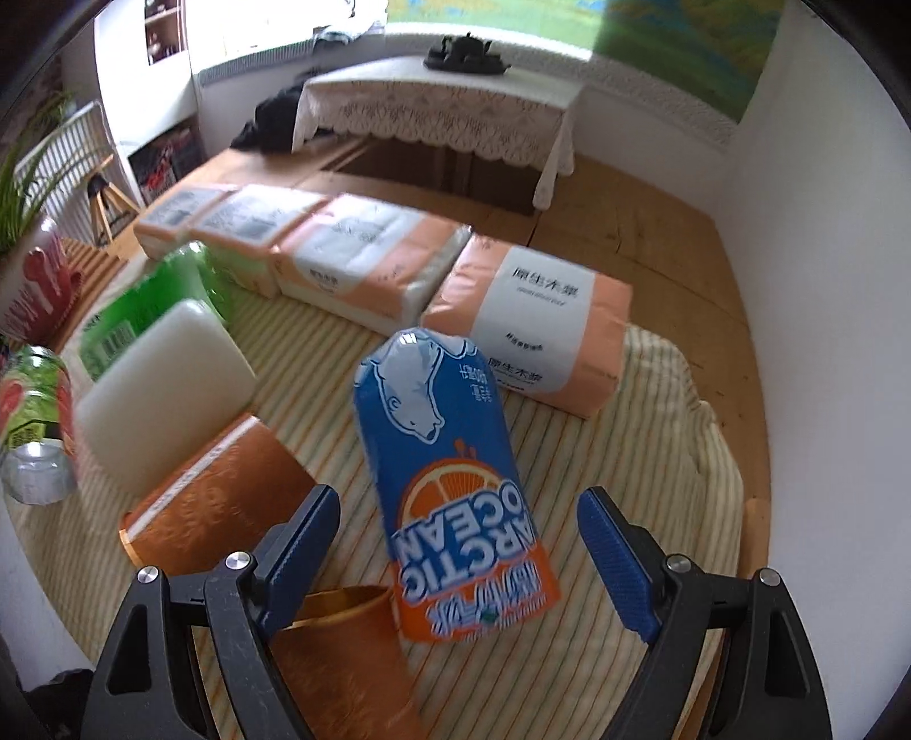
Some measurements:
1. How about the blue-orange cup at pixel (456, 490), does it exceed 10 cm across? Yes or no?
no
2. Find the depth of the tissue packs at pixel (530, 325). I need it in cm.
roughly 18 cm
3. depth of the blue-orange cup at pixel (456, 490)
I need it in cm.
roughly 12 cm
